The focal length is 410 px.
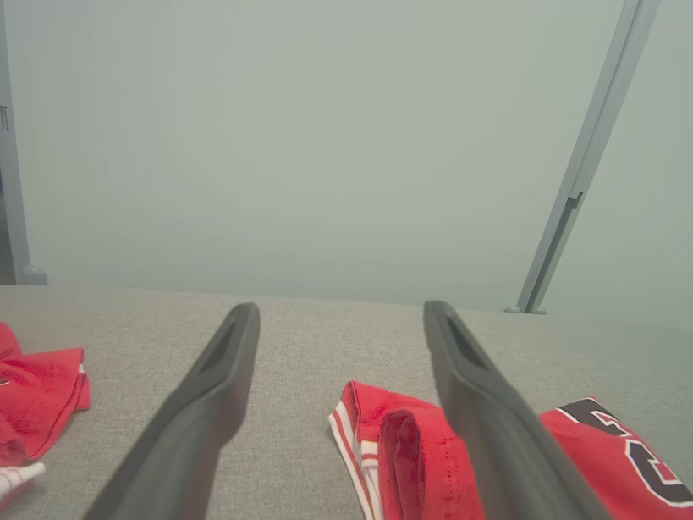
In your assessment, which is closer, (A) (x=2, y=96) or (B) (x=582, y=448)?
(B) (x=582, y=448)

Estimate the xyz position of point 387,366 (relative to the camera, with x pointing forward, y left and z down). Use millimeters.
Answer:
(372, -38, 96)

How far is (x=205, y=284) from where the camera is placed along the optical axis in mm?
792

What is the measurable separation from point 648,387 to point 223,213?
66.3 cm

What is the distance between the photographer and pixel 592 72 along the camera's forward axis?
0.76 metres

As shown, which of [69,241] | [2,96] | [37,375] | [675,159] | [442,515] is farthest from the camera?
[675,159]

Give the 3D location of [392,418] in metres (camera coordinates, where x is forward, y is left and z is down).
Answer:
(0.233, -0.026, 0.091)

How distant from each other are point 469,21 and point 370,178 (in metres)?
0.30

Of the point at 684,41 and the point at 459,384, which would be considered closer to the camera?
the point at 459,384

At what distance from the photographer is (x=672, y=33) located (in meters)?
0.76

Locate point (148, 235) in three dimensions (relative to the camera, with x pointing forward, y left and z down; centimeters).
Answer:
(74.0, 35.1, -4.4)

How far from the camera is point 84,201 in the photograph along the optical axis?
0.70 m

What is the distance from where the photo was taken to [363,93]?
0.71 m

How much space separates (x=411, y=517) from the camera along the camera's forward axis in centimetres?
20.2

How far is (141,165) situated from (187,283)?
0.22 meters

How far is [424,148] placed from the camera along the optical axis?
0.77m

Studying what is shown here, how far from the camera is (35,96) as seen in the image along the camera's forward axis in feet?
2.08

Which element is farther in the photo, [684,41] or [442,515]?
[684,41]

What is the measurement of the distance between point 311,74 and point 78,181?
42.4 cm

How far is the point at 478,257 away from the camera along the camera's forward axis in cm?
87.2

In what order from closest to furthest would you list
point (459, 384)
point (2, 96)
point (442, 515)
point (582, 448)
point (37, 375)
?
point (459, 384), point (442, 515), point (582, 448), point (37, 375), point (2, 96)

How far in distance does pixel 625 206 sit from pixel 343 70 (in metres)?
0.66

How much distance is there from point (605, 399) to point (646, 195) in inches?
27.28
